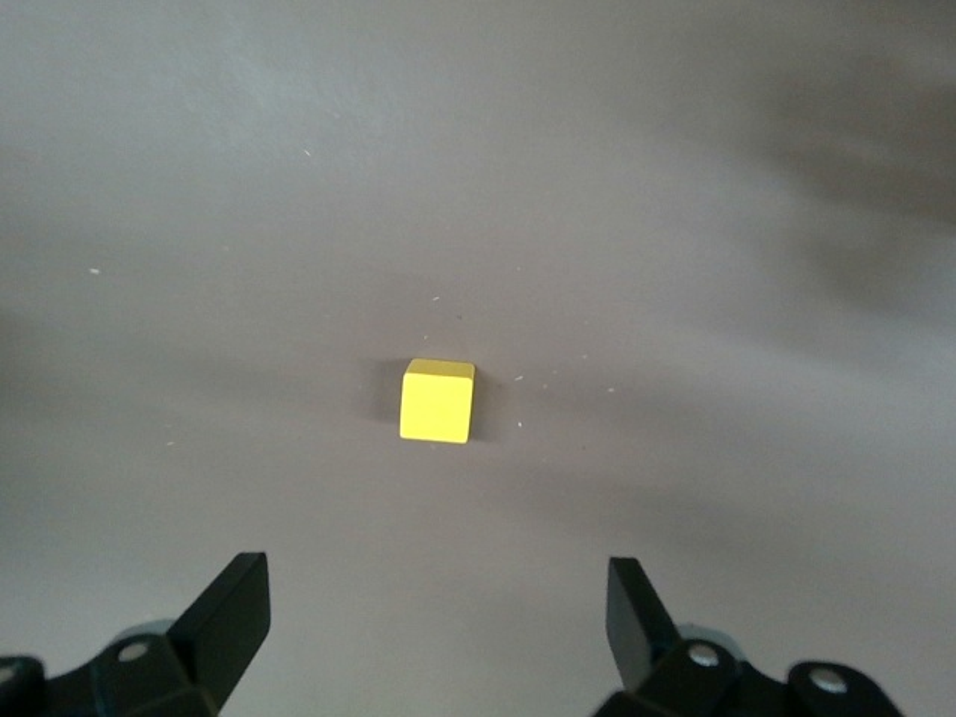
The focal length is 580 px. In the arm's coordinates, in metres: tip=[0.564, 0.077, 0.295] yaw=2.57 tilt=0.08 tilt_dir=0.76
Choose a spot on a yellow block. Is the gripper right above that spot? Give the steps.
Yellow block: at (436, 387)
Spot straight below the gripper: (470, 372)
Gap right in the picture ~ -0.023 m
Gap up in the picture ~ -0.009 m
Picture right, in the arm's axes = (cos(yaw), sin(yaw)) = (cos(2.57), sin(2.57)) = (-0.841, 0.541)
Picture up, in the arm's axes = (-sin(yaw), cos(yaw)) = (-0.541, -0.841)
Move = gap right * picture right + gap up * picture up = -0.023 * (-0.841, 0.541) + (-0.009) * (-0.541, -0.841) = (0.024, -0.005) m
Goal = tip + move = (0.564, 0.077) + (0.024, -0.005) = (0.588, 0.072) m
Distance to move = sqrt(0.024**2 + (-0.005)**2) = 0.025 m
Lined up (within 0.02 m)? 0.025 >= 0.02, so no
